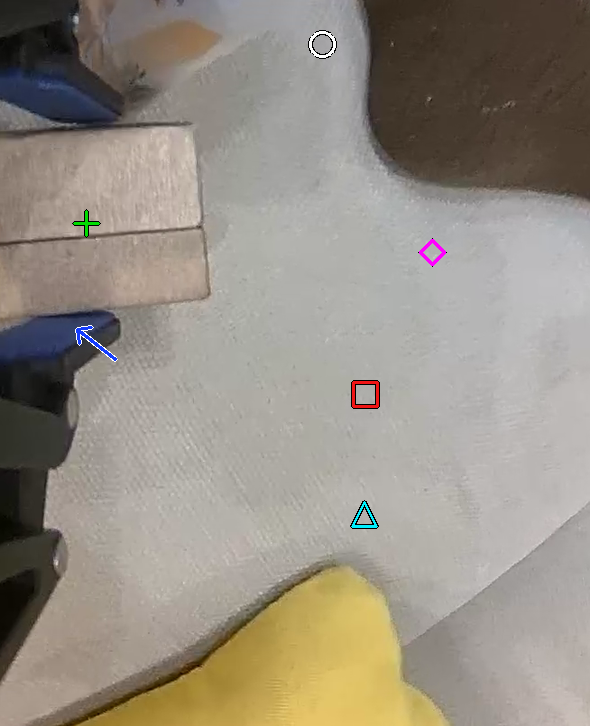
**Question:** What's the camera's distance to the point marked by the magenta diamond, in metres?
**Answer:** 0.252m

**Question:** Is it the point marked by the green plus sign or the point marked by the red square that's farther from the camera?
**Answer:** the point marked by the red square

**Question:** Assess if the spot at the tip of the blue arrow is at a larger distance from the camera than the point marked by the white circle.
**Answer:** no

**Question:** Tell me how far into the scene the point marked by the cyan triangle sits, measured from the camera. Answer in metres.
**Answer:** 0.266m

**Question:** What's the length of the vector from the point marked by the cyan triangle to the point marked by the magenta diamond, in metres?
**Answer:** 0.107m

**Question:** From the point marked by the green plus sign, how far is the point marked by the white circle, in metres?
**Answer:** 0.137m

